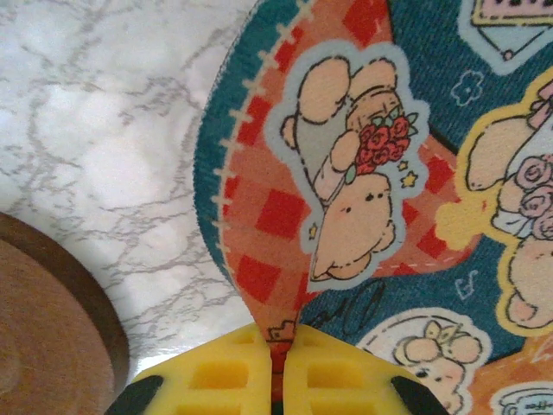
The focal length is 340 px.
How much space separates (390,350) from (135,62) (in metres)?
0.115

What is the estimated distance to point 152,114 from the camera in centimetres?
9.6

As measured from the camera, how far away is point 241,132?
0.063 meters

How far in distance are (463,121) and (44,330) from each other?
14.0cm

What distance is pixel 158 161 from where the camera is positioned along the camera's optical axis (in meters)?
0.100

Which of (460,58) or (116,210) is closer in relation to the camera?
(460,58)

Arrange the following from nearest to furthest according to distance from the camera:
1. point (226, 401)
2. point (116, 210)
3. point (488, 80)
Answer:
point (226, 401) → point (488, 80) → point (116, 210)

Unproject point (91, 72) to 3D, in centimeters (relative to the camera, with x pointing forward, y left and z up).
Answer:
(9.3, 5.1, 3.8)

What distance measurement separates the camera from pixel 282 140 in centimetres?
6.7

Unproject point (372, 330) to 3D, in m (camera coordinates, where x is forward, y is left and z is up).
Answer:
(0.103, -0.029, -0.037)

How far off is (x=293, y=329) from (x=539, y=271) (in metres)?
0.078

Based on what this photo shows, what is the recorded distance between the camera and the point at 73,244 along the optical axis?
0.111 meters

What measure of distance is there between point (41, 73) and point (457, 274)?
0.132m

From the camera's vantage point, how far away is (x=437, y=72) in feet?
0.246

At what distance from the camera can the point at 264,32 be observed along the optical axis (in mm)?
59

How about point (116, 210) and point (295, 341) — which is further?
point (116, 210)

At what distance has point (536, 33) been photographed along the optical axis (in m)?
0.076
